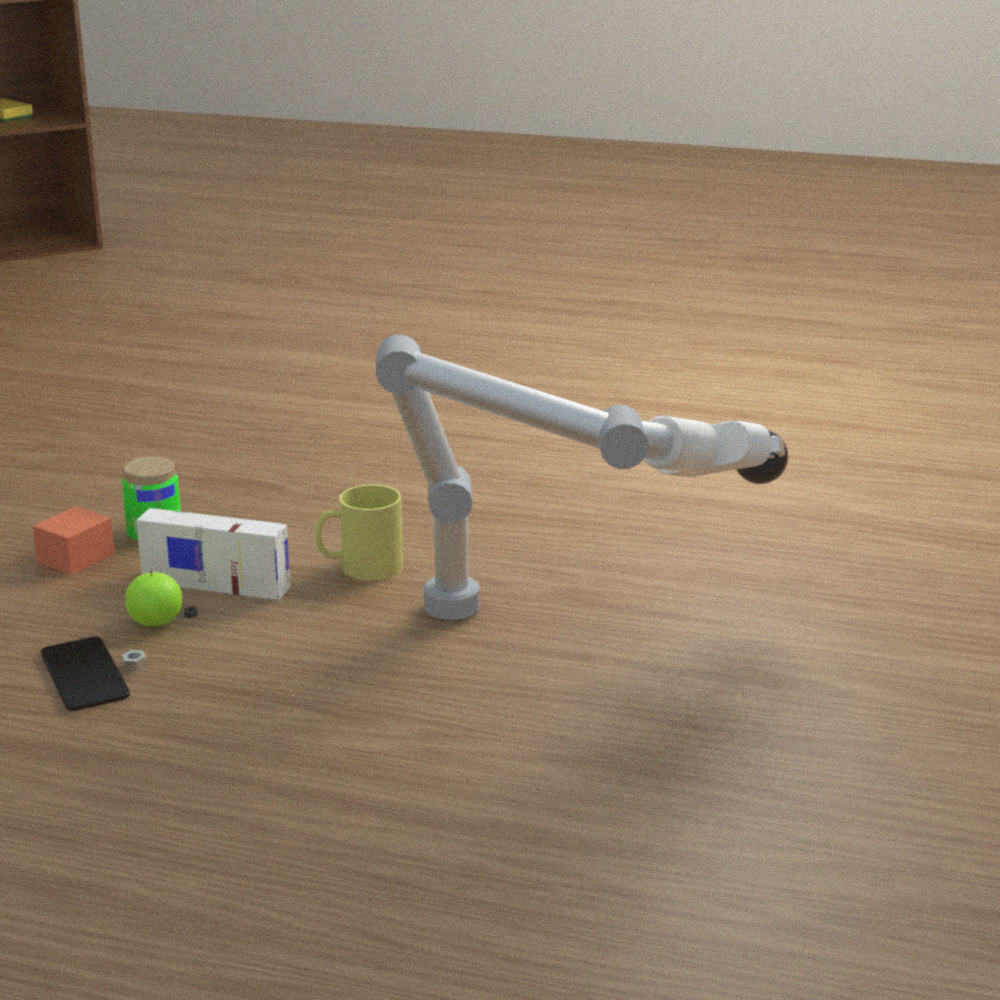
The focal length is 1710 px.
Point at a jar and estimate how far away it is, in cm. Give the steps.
Pixel: (148, 489)
Endpoints: (123, 500), (178, 494)
Apparent size = sqrt((178 - 123)^2 + (500 - 494)^2) = 55 px
True size ≈ 7.6 cm
Distance from the camera = focal length * true size / apparent size = 1710 * 7.6 / 55 = 236.3 cm
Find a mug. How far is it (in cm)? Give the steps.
Pixel: (367, 532)
Endpoints: (356, 486), (359, 579)
Apparent size = sqrt((359 - 356)^2 + (579 - 486)^2) = 93 px
True size ≈ 12.7 cm
Distance from the camera = focal length * true size / apparent size = 1710 * 12.7 / 93 = 233.5 cm
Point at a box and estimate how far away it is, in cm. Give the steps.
Pixel: (216, 552)
Endpoints: (139, 545), (288, 562)
Apparent size = sqrt((288 - 139)^2 + (562 - 545)^2) = 150 px
True size ≈ 20.1 cm
Distance from the camera = focal length * true size / apparent size = 1710 * 20.1 / 150 = 229.1 cm
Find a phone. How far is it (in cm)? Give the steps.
Pixel: (84, 673)
Endpoints: (56, 686), (112, 660)
Apparent size = sqrt((112 - 56)^2 + (686 - 660)^2) = 62 px
True size ≈ 7.6 cm
Distance from the camera = focal length * true size / apparent size = 1710 * 7.6 / 62 = 209.6 cm
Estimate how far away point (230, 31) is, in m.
4.876
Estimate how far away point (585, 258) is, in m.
3.627
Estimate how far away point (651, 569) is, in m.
2.289
